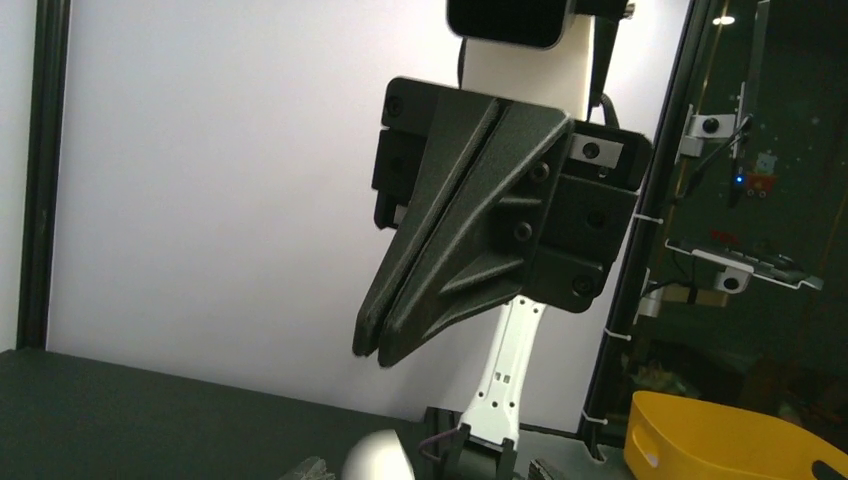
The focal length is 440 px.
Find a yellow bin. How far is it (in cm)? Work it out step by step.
Position in the image: (696, 440)
Opposite edges: (627, 436), (816, 436)
Span in pixels = 816 − 627 = 189 px
True span ≈ 32.3 cm
Distance = focal length × true span ÷ span in pixels = 440 × 32.3 ÷ 189 = 75.2 cm
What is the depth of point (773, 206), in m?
2.399
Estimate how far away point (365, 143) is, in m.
0.722
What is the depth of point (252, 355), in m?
0.771
